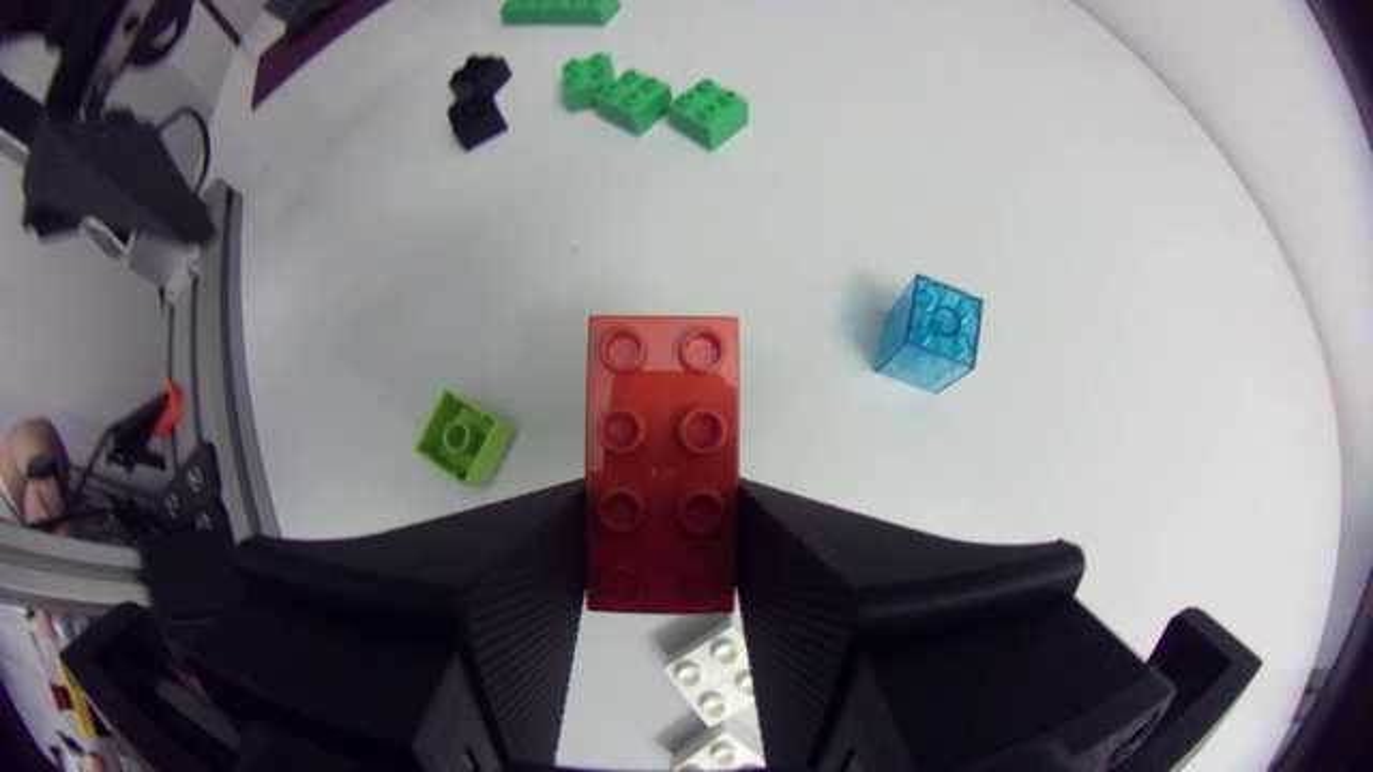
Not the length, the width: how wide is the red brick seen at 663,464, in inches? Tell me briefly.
1.2 inches wide.
